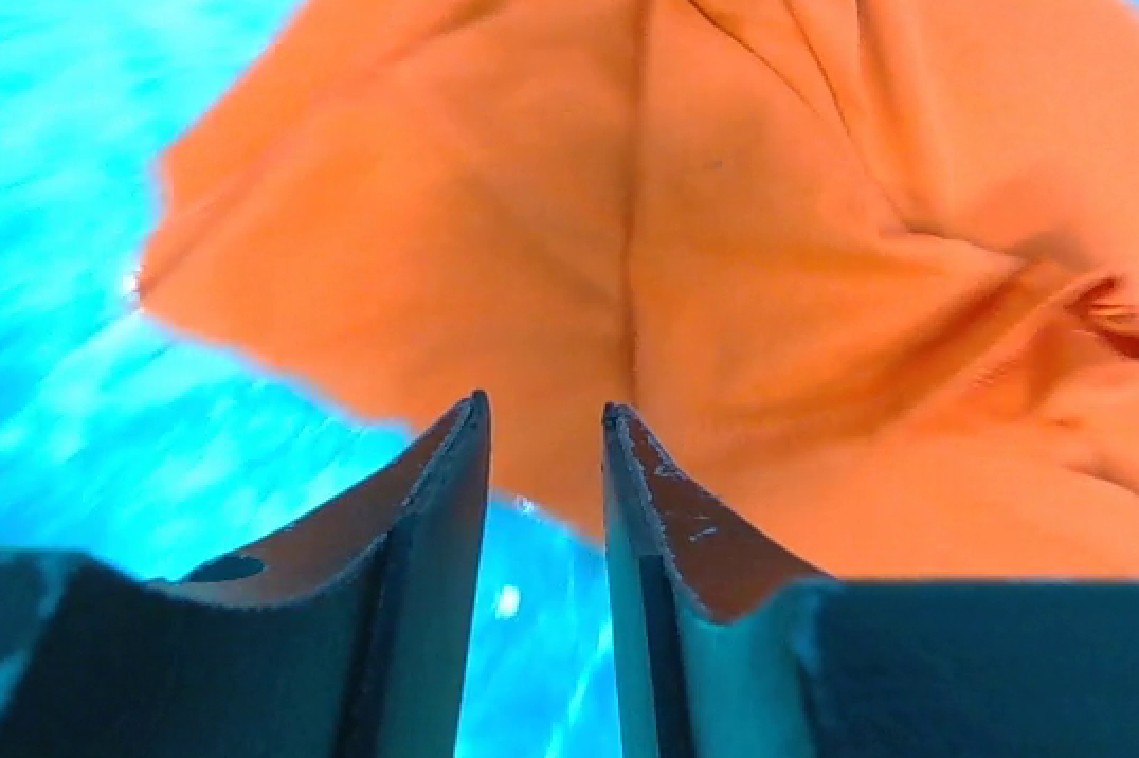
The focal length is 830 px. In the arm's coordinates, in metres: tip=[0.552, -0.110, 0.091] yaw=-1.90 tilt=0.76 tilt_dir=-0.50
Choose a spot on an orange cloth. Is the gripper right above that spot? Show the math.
Orange cloth: at (750, 231)
Going straight down, the gripper lands at: (516, 357)
Offset right in the picture: about 0.059 m
Offset up in the picture: about 0.033 m
Picture right, in the arm's axes = (cos(yaw), sin(yaw)) = (cos(-1.90), sin(-1.90)) = (-0.323, -0.946)
Picture up, in the arm's axes = (-sin(yaw), cos(yaw)) = (0.946, -0.323)
Move = offset right * picture right + offset up * picture up = 0.059 * (-0.323, -0.946) + 0.033 * (0.946, -0.323) = (0.012, -0.066) m
Goal = tip + move = (0.552, -0.110) + (0.012, -0.066) = (0.564, -0.176) m
Distance to move = sqrt(0.012^2 + (-0.066)^2) = 0.067 m
Lined up (within 0.02 m)? 0.067 >= 0.02, so no
